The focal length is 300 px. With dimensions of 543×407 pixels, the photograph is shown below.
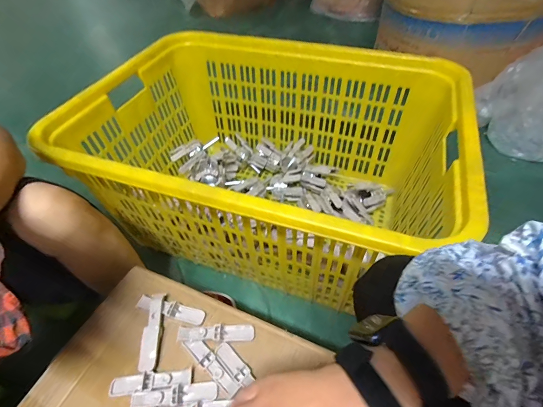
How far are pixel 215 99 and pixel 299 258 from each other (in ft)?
2.251

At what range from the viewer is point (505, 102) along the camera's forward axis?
107.5 centimetres

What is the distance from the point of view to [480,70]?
1.175 meters

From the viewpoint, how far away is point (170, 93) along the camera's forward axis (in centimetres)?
92.5

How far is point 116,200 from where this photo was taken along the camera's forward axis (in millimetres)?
663

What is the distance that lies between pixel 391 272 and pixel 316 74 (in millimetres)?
641

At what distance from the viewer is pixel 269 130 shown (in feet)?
3.366

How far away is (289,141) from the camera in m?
1.026

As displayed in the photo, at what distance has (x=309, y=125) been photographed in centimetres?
96.3

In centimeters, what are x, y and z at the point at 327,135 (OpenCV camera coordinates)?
(18.2, -21.9, 96.4)

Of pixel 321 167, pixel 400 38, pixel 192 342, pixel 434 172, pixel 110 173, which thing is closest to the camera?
pixel 192 342

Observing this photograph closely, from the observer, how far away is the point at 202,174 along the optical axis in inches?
34.42

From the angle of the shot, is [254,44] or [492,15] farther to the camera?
[492,15]

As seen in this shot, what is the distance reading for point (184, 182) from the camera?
0.470m

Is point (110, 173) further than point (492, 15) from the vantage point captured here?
No

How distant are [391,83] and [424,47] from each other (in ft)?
1.919

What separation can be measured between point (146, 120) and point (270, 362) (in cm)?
74.8

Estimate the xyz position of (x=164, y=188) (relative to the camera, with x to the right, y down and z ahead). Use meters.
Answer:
(-0.171, -0.024, 0.475)

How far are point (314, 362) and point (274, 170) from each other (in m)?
0.730

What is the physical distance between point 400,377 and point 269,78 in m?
0.855

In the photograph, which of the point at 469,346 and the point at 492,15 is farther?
the point at 492,15

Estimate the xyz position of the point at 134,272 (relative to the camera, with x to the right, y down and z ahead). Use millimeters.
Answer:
(-220, 110, 475)

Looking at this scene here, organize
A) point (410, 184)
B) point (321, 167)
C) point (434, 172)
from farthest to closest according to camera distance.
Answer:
point (321, 167)
point (410, 184)
point (434, 172)
